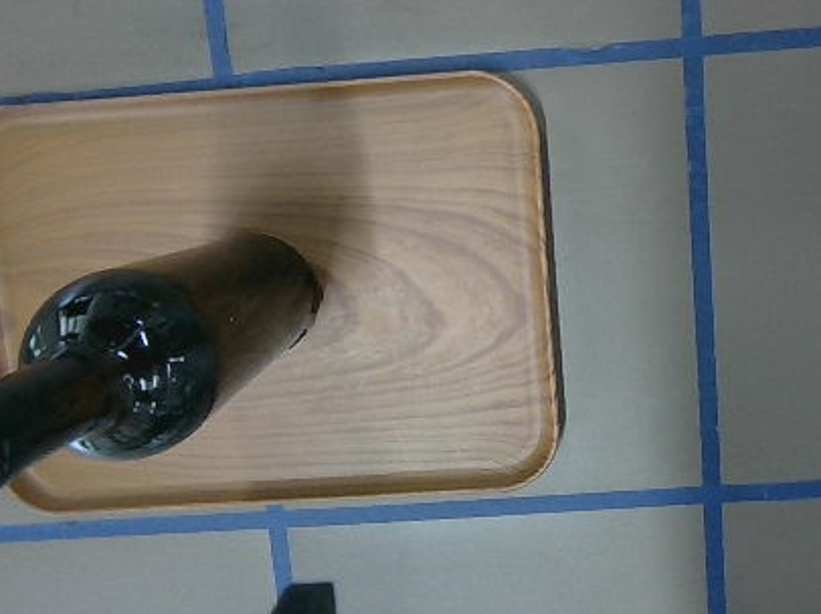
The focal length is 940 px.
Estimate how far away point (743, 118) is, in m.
0.484
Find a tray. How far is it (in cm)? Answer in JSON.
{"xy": [419, 386], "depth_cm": 51.1}
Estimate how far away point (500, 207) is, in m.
0.494
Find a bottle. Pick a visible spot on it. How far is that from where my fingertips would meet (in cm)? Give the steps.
Where the fingertips would meet: at (616, 604), depth ≈ 16.0 cm
Bottle: at (140, 346), depth ≈ 33.8 cm
Ahead = object depth - fingertip depth = 33.8 - 16.0 = 17.8 cm
Right of the fingertips ≈ -15.7 cm
Down from the fingertips ≈ -2.9 cm
Total distance = √(ahead² + right² + down²) = √(17.8² + (-15.7)² + (-2.9)²) = 23.9 cm
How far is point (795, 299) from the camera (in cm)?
49.8
